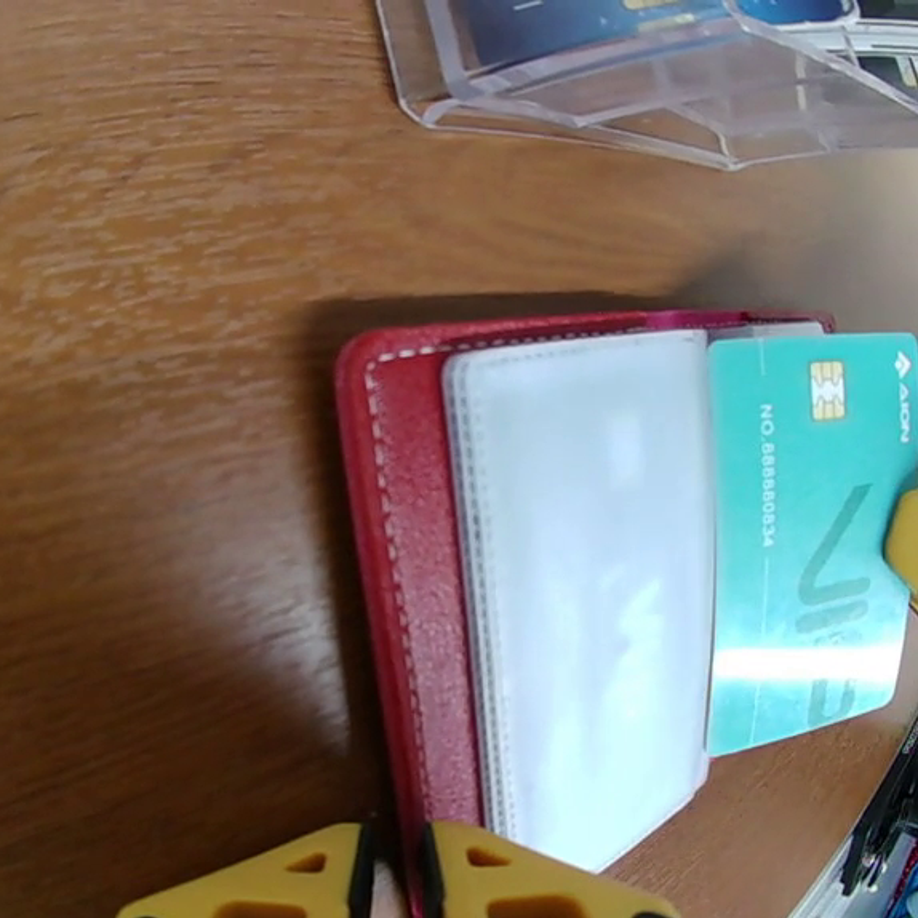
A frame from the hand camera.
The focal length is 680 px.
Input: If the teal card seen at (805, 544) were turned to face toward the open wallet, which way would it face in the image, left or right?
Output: left
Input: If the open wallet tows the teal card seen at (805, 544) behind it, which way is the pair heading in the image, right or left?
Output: left
